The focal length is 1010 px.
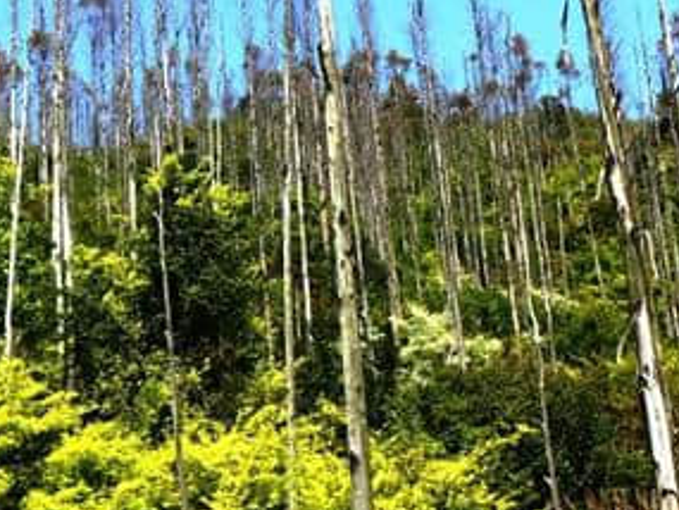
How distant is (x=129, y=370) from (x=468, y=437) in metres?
5.63

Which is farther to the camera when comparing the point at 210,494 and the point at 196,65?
the point at 196,65

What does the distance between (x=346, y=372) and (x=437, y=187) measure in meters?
25.4

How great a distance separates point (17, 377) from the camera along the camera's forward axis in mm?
12900

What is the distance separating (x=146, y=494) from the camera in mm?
10910

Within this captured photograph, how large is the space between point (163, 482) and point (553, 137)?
37.3m

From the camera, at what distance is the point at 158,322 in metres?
17.0

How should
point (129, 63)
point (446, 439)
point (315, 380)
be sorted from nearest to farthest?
1. point (446, 439)
2. point (315, 380)
3. point (129, 63)

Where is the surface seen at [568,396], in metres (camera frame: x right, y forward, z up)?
(3.64, 16.83, -2.27)

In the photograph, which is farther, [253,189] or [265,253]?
[253,189]

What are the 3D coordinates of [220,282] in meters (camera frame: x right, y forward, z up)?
(-2.06, 17.30, -0.47)

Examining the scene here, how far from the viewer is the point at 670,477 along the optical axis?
6322 mm

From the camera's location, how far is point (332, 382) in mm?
18481

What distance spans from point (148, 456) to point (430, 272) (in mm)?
21473

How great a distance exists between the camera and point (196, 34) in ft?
97.4

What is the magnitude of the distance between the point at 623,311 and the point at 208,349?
14.4 metres

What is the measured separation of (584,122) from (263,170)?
21.3 m

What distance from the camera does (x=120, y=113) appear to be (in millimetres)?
32087

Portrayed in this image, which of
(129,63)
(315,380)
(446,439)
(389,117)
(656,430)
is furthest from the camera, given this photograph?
(389,117)

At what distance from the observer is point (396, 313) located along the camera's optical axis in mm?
25211

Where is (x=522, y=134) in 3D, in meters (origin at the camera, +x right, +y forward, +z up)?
(6.25, 35.59, 4.17)

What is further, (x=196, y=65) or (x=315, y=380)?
(x=196, y=65)

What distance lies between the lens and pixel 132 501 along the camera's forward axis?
10695mm
